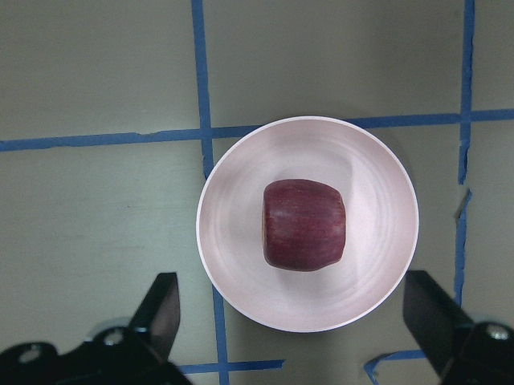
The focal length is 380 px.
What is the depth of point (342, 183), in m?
0.352
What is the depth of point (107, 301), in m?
0.374
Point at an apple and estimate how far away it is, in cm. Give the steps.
Position in the image: (303, 212)
Edges: (303, 179), (303, 270)
Span in the image = 270 - 179 = 91 px
Real span ~ 7.3 cm
Depth = focal length * real span / span in the image = 380 * 7.3 / 91 = 30.5 cm
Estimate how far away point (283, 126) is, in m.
0.322
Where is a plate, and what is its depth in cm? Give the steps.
Position in the image: (329, 151)
Edges: (196, 224), (418, 224)
Span in the image = 418 - 196 = 222 px
Real span ~ 19.7 cm
Depth = focal length * real span / span in the image = 380 * 19.7 / 222 = 33.7 cm
